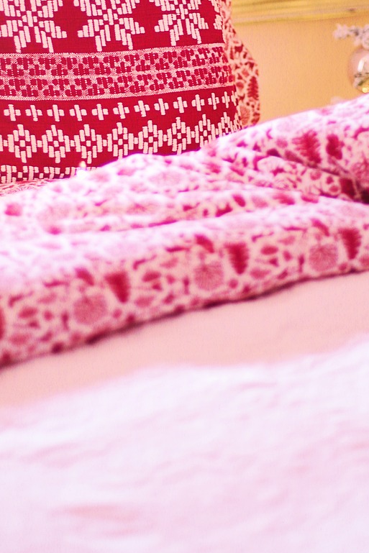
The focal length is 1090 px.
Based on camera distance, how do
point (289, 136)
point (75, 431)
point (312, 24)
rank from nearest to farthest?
point (75, 431) < point (289, 136) < point (312, 24)

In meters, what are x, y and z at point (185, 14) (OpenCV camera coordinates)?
(0.00, -0.38, 1.54)

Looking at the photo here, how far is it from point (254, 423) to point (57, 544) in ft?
0.63

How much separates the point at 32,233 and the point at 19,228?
0.08 ft

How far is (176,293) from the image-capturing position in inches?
41.3

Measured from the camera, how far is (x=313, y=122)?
1.29 metres

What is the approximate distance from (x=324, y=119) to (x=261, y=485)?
62 centimetres

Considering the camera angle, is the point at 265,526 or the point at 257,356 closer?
the point at 265,526

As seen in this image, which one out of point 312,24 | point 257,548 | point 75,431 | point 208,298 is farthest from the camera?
point 312,24

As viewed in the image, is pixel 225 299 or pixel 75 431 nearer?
pixel 75 431

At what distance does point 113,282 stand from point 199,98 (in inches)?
23.2

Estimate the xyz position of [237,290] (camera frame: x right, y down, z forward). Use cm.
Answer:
(5, 1, 108)

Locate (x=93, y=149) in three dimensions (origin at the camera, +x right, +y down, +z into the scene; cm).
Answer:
(-12, -17, 147)

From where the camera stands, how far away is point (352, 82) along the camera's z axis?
2598 mm

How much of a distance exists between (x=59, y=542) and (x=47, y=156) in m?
0.79

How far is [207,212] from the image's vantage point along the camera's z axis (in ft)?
3.91

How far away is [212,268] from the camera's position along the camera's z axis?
42.1 inches

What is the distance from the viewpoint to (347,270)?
1.13m

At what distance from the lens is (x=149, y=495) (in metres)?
0.78

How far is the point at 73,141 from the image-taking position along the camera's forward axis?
146 centimetres

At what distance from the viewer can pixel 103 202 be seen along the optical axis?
3.99 feet

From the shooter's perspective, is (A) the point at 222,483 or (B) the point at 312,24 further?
(B) the point at 312,24

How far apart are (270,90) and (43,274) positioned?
7.00ft
